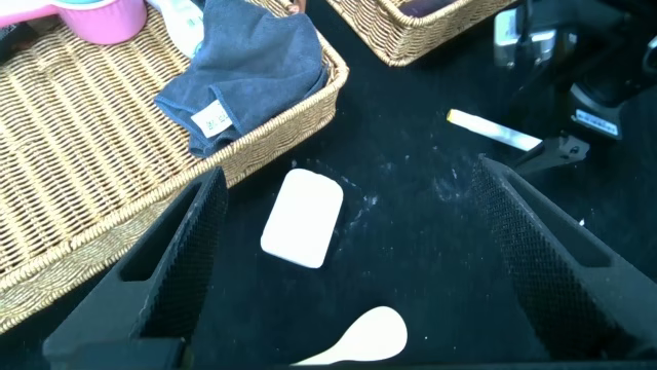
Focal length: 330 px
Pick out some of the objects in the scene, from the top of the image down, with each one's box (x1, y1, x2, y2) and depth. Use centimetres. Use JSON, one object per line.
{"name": "wicker basket", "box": [327, 0, 514, 67], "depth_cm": 37.9}
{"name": "dark blue cloth", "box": [155, 0, 326, 157], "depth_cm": 32.0}
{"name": "white plastic bottle", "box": [148, 0, 204, 59], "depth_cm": 34.3}
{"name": "wicker basket", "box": [0, 10, 348, 332], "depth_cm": 31.2}
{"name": "white rectangular block", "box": [261, 169, 344, 268], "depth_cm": 30.1}
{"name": "white spoon", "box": [294, 306, 408, 365], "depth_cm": 28.7}

